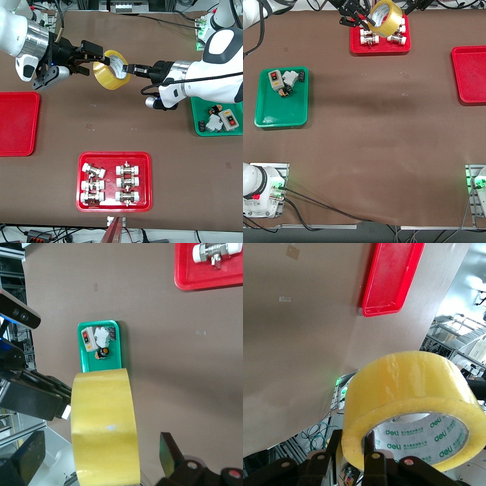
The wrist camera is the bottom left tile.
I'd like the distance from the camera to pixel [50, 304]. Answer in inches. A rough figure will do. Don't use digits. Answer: forty-three inches
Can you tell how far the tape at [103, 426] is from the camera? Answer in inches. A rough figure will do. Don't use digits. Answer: six inches
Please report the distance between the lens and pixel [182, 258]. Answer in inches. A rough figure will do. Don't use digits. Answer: twenty-one inches
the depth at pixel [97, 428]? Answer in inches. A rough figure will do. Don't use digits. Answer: six inches
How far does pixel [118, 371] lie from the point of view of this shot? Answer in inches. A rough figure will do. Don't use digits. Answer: eight inches
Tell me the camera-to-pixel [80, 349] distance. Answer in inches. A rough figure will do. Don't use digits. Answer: thirty-six inches
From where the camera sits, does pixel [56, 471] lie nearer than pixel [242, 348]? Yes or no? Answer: no
